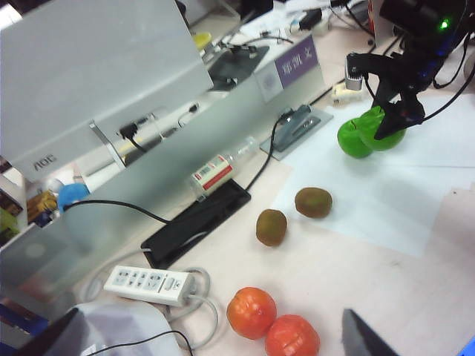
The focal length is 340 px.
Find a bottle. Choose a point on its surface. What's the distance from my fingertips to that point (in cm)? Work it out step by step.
Where the fingertips would meet: at (210, 313), depth: about 9.5 cm
Bottle: at (221, 167), depth: about 78.4 cm
Forward = object depth - fingertip depth = 78.4 - 9.5 = 68.9 cm
Right of the fingertips: about -4.3 cm
Down from the fingertips: about -6.5 cm
Distance = sqrt(forward^2 + right^2 + down^2) = sqrt(68.9^2 + (-4.3)^2 + (-6.5)^2) = 69.3 cm
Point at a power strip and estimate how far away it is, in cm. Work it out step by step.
Pixel: (147, 285)
Opposite edges: (146, 300), (150, 269)
Size in the image = sqrt((150 - 146)^2 + (300 - 269)^2) = 31 px
Real size: about 6.0 cm
Depth = focal length * real size / size in the image = 340 * 6.0 / 31 = 65.8 cm
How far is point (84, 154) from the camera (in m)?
0.87
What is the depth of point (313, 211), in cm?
63.5
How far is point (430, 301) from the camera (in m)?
0.49
